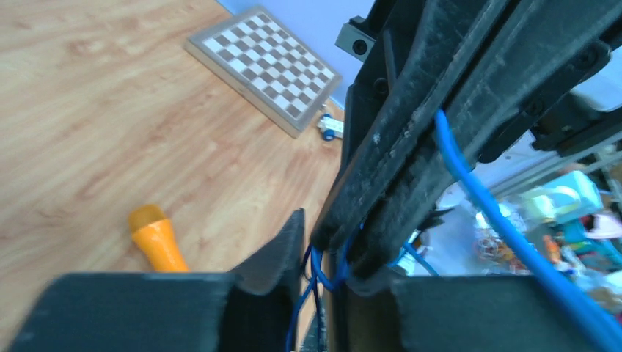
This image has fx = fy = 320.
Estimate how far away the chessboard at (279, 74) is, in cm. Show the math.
Actual span: about 28.4 cm
Opposite edges: (218, 24), (320, 107)
Span in the image = sqrt((320 - 218)^2 + (107 - 24)^2) = 132 px
Depth = focal length * actual span / span in the image = 320 * 28.4 / 132 = 68.8 cm
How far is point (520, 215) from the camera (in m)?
0.83
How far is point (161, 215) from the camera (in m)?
0.41
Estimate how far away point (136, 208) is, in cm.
43.1
